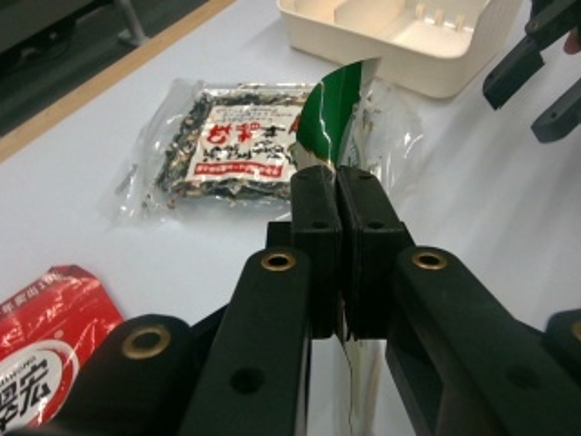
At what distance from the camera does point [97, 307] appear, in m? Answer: 0.287 metres
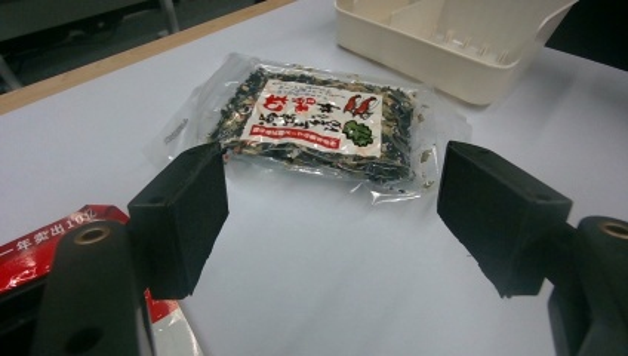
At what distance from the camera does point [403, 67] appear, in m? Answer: 0.370 metres
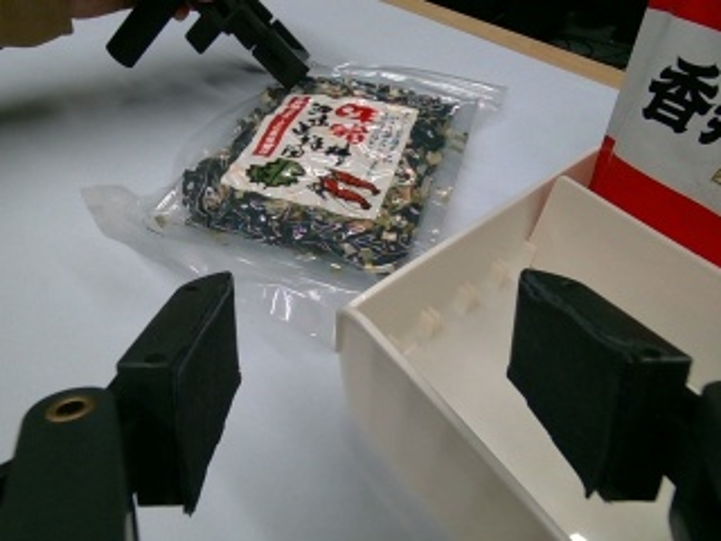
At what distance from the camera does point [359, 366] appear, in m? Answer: 0.160 metres
